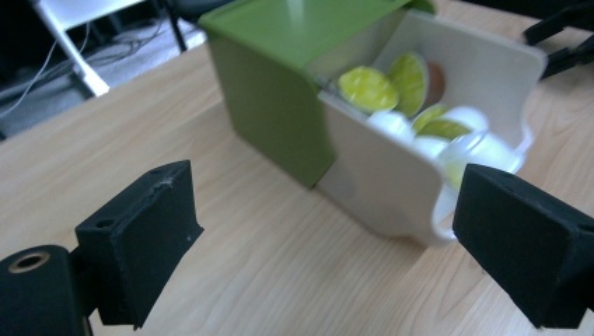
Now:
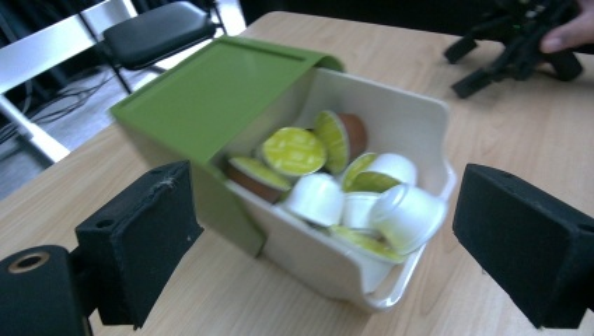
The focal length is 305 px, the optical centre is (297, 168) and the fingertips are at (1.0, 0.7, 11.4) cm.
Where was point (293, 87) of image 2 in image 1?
[378, 25]
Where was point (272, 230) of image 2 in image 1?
[345, 150]
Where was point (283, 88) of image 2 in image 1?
[372, 21]
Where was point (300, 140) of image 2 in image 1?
[375, 81]
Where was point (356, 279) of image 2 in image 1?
[433, 195]
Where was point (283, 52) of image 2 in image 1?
out of view
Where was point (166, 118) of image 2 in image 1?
[257, 30]
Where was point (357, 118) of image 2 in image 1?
[438, 67]
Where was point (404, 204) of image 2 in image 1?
[480, 147]
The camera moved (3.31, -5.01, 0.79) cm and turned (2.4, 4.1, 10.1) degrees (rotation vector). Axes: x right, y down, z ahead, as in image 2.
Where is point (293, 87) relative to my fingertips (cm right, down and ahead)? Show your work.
Match in image 1: (378, 25)
Lens distortion: small
With the camera's turn undone = (378, 25) rotated by (-2.4, -4.1, -10.1) degrees = (330, 32)
Disparity in y = 32 - 87 = -55 px
Pixels from centre = 32 - 168 = -136 px
Depth = (focal length * move down - pixels from centre * move ahead) / disparity = (305 * (-5.01) - (-136) * 0.79) / (-55) = (-1528.05 - (-107.44)) / (-55) = -1420.61 / (-55) = 25.8 cm
Right of the camera = (x - centre x) * depth / focal length = (293 - 297) * 25.8 / 305 = -0.3 cm
Down from the camera = (y - centre y) * depth / focal length = (87 - 168) * 25.8 / 305 = -6.9 cm
Offset = (right, down, depth) - fingertips = (-0.3, -6.9, 25.8) - (1.0, 0.7, 11.4) = (-1.3, -7.6, 14.4) cm
Between the fingers? no
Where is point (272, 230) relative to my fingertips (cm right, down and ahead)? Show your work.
Match in image 1: (345, 150)
Lens distortion: small
With the camera's turn undone = (345, 150) rotated by (-2.4, -4.1, -10.1) degrees = (320, 157)
Disparity in y = 157 - 230 = -73 px
Pixels from centre = 157 - 168 = -11 px
Depth = (focal length * move down - pixels from centre * move ahead) / disparity = (305 * (-5.01) - (-11) * 0.79) / (-73) = (-1528.05 - (-8.69)) / (-73) = -1519.36 / (-73) = 20.8 cm
Right of the camera = (x - centre x) * depth / focal length = (272 - 297) * 20.8 / 305 = -1.7 cm
Down from the camera = (y - centre y) * depth / focal length = (230 - 168) * 20.8 / 305 = 4.2 cm
Offset = (right, down, depth) - fingertips = (-1.7, 4.2, 20.8) - (1.0, 0.7, 11.4) = (-2.7, 3.5, 9.4) cm
Between the fingers? no
